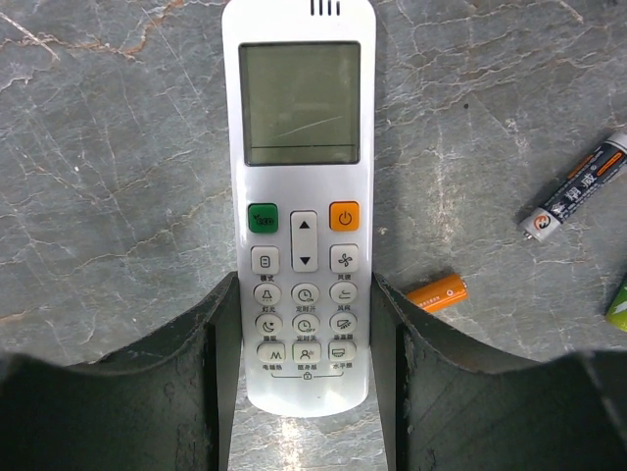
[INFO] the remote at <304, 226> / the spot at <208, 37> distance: 0.076 m.
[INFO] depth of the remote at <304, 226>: 0.126 m.
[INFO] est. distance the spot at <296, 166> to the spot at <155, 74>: 0.068 m.
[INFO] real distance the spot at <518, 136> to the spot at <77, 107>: 0.164 m.
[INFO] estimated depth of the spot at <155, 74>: 0.140 m.
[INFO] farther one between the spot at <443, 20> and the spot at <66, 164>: The spot at <66, 164>.
